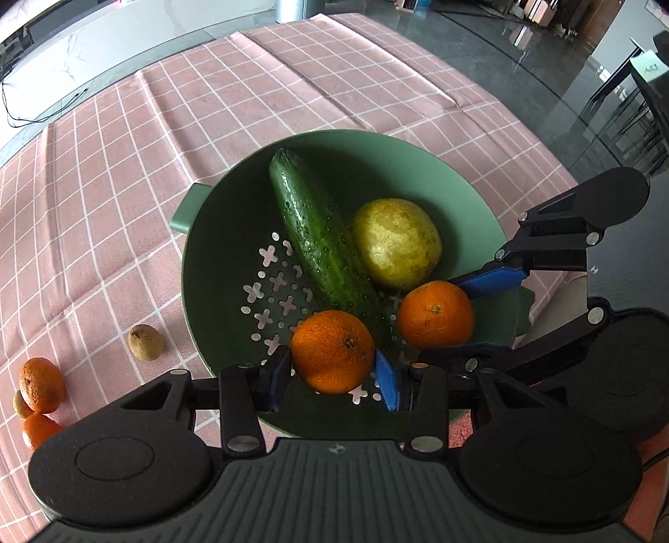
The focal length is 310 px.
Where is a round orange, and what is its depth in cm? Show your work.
Pixel: (330, 346)
Endpoints: (308, 318), (357, 386)
Size in pixels = √((357 − 308)² + (386 − 318)²) = 84 px
Real size ≈ 3.9 cm
Distance from the camera = focal length × real size ÷ size in pixels = 310 × 3.9 ÷ 84 = 14.4 cm
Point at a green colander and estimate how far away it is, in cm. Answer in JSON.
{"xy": [245, 285], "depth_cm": 21.9}
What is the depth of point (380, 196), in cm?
23.4
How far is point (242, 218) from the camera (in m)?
0.193
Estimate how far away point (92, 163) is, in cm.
25.7
